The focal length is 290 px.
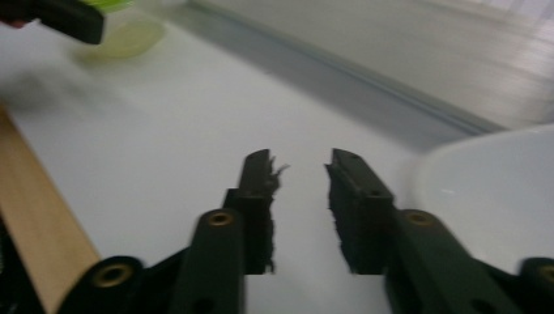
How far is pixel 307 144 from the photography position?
22.2cm

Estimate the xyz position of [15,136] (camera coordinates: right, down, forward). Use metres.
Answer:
(-0.234, -0.018, 0.252)

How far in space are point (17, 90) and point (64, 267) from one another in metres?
0.22

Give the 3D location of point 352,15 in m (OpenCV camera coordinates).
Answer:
(0.078, -0.146, 0.292)

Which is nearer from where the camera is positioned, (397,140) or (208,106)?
(397,140)

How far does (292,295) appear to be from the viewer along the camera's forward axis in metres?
0.16

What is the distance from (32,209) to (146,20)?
247 mm

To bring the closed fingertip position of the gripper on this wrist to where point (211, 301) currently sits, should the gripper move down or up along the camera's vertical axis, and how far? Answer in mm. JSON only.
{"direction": "down", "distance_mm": 18}

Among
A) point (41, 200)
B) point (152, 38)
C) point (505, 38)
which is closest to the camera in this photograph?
point (41, 200)

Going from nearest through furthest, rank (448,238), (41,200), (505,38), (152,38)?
(448,238)
(41,200)
(505,38)
(152,38)

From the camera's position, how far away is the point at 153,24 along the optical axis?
0.33 metres

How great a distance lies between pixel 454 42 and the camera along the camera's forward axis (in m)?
0.25

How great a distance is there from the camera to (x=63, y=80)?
0.29m

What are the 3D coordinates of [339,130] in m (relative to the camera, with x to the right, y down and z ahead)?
(0.050, -0.021, 0.227)

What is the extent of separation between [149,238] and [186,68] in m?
0.18

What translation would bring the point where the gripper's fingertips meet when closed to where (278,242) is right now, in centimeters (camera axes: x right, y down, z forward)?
(-0.7, 4.8, 6.8)

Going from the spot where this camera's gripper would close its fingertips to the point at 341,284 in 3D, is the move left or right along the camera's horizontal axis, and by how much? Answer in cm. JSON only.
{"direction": "right", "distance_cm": 2.9}

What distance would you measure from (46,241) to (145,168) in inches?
3.12

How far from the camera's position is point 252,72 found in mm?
276

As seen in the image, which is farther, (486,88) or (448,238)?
(486,88)

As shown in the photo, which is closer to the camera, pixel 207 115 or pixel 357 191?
pixel 357 191

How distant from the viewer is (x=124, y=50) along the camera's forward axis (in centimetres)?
30.9

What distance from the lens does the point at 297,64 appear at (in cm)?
27.7

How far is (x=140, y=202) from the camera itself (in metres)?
0.20

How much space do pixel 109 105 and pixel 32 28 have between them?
8.62 inches

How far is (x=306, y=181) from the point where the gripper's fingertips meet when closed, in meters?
0.09

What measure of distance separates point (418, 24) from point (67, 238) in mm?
346
